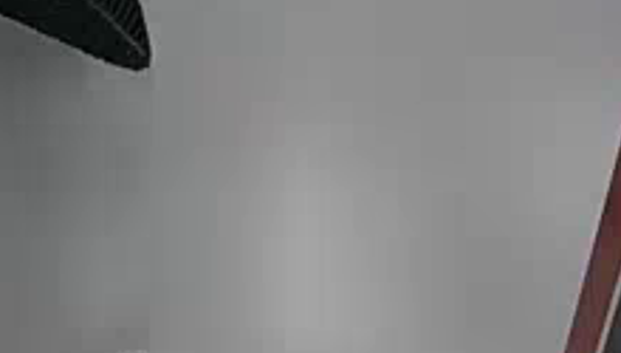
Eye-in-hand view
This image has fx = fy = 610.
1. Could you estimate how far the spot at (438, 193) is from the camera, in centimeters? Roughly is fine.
It's about 33 centimeters away.
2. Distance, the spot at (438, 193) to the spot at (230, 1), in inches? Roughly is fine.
Around 6 inches, point to point.
